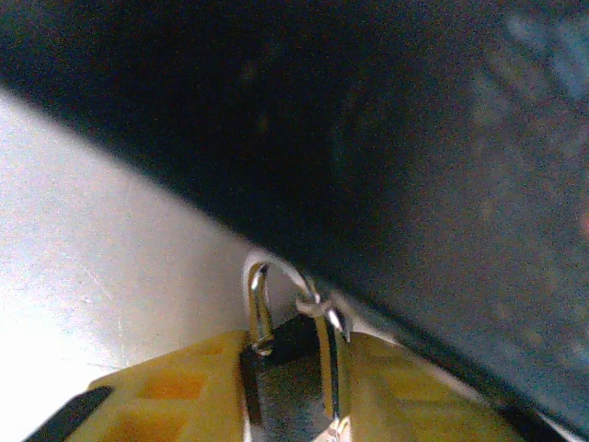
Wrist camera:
**Question:** Is the silvery shackle at (x=258, y=304) less than 6.9 inches away from where the picture was taken? Answer yes or no.
**Answer:** Yes

**Question:** Depth reading at point (x=356, y=416)? Tell me briefly.
**Answer:** Roughly 2.9 inches from the viewpoint.

**Question:** Range to the padlock at (x=287, y=392)? Tell me briefly.
**Answer:** Its depth is about 3.1 inches.

**Question:** Please report the distance between the lens and point (x=318, y=310). Tell me briefly.
**Answer:** Estimated at 3.2 inches.

**Question:** Determine the distance from the padlock at (x=287, y=392) to the silvery shackle at (x=258, y=304). Tell me briefly.
**Answer:** Roughly 0.8 inches.

**Question:** Range to point (x=288, y=416)? Tell me briefly.
**Answer:** It's about 3.2 inches away.

**Question:** Depth to point (x=250, y=180), please. Tell me briefly.
**Answer:** About 3.6 inches.

**Question:** what depth is point (x=112, y=238) at
Tell me briefly.
**Answer:** Approximately 3.4 inches.

